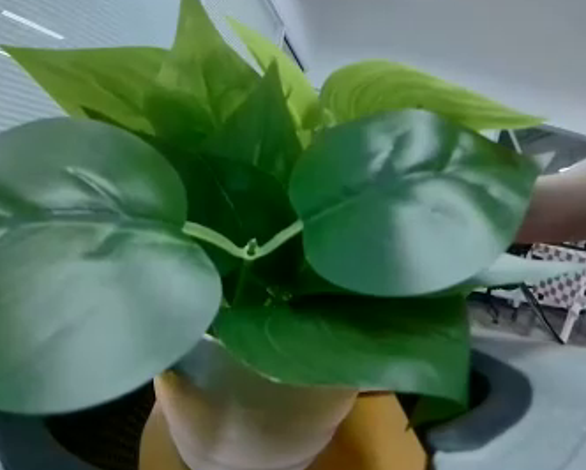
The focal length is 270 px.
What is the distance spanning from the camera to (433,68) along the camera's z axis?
2.743 metres

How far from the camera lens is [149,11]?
80.8 cm

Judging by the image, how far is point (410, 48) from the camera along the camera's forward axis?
268.7 cm

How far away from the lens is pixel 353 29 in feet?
9.273

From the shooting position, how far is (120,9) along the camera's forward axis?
0.688 metres

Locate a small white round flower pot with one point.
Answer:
(249, 428)

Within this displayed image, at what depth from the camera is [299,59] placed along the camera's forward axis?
2646 millimetres

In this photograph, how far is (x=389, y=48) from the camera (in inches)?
110.04
